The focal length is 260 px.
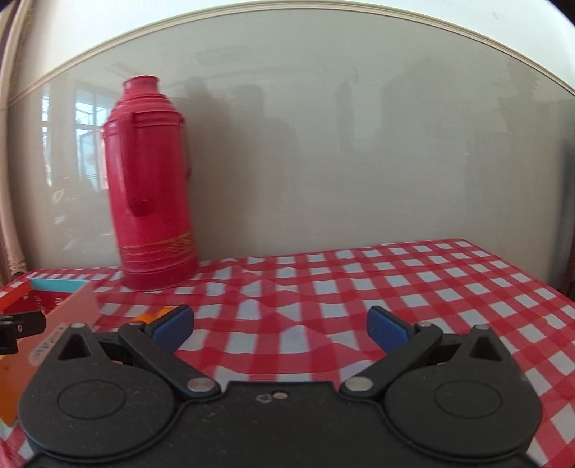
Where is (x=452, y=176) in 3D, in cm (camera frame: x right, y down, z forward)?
(39.2, -15.7, 50.9)

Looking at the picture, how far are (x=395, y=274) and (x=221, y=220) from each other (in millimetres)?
347

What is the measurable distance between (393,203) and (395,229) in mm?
55

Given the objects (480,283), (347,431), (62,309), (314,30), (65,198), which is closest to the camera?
(347,431)

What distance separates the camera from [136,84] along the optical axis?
0.346 m

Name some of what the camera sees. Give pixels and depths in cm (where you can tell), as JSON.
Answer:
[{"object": "box", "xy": [54, 324]}, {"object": "red-and-white checked tablecloth", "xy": [395, 288], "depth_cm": 35.5}]

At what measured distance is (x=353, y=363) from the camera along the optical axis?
216 mm

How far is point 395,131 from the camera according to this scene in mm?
486

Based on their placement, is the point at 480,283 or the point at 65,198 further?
the point at 65,198

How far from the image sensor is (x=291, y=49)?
0.440 metres

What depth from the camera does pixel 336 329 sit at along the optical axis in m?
0.279

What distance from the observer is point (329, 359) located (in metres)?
0.233

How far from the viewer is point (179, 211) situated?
41.9cm

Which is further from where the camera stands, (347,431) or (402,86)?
(402,86)

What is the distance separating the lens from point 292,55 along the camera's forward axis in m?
0.444

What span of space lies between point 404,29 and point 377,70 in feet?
0.502

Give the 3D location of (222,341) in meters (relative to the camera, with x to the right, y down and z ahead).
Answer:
(-0.064, 0.105, 0.273)

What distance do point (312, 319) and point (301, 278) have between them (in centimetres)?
11.9
